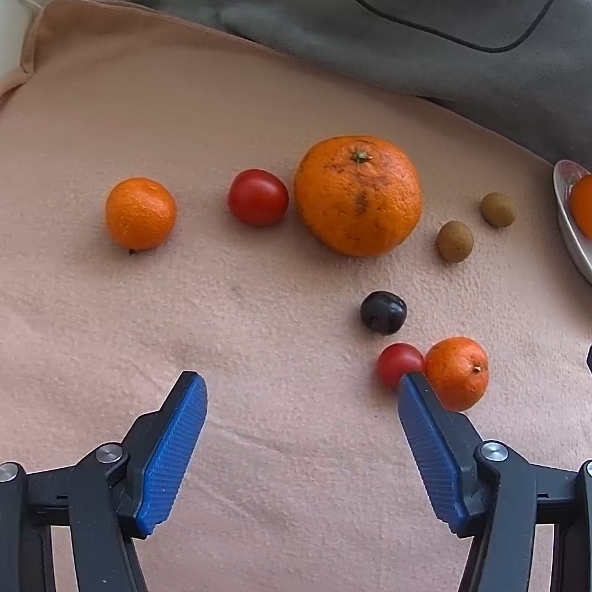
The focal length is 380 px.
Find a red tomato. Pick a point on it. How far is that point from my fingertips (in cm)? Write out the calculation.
Where the fingertips would meet: pixel (303, 377), depth ≈ 13.1 cm
Red tomato: pixel (256, 197), depth ≈ 19.0 cm
Forward = object depth − fingertip depth = 19.0 − 13.1 = 5.9 cm
Right of the fingertips ≈ -2.4 cm
Down from the fingertips ≈ -7.6 cm
Straight-line distance = √(forward² + right² + down²) = √(5.9² + (-2.4)² + (-7.6)²) = 9.9 cm
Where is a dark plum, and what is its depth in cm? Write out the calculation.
Pixel: (382, 311)
Edges: (361, 305), (405, 320)
Apparent span = √((405 − 361)² + (320 − 305)²) = 46 px
Real span ≈ 2.5 cm
Depth = focal length × real span ÷ apparent span = 380 × 2.5 ÷ 46 = 20.7 cm
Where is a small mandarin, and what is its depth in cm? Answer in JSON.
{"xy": [140, 212], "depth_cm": 16.0}
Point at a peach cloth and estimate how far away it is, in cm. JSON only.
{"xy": [66, 338], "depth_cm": 14.9}
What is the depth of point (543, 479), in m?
0.06
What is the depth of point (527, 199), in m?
0.30
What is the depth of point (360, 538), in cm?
15.0
